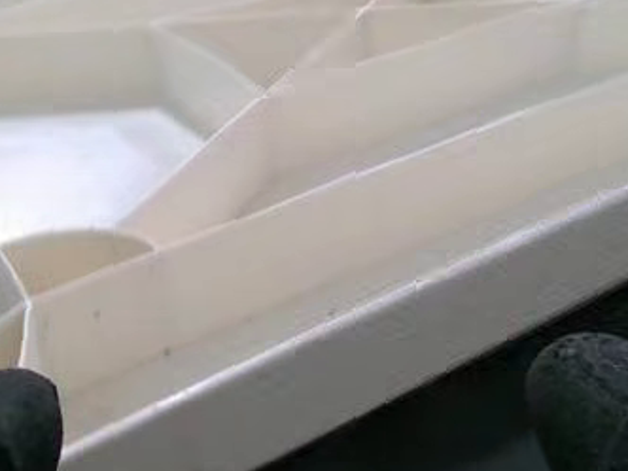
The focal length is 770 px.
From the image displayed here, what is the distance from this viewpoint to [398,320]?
0.559 ft

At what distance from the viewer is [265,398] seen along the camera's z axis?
161mm

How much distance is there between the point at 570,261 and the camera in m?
0.192

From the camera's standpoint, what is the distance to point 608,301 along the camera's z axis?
8.21 inches

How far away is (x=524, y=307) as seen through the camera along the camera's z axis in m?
0.188

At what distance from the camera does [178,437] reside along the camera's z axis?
153 mm

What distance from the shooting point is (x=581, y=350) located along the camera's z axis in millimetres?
93

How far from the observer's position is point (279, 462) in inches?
6.83

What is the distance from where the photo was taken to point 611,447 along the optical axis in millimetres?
81
